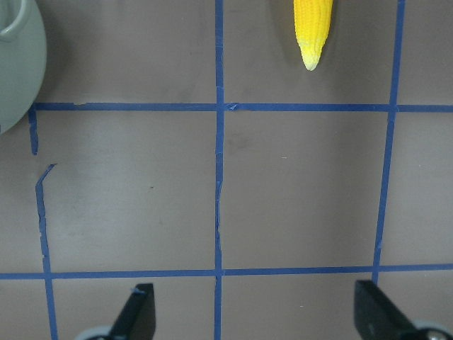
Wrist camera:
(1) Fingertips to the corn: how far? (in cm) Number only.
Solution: 34.0
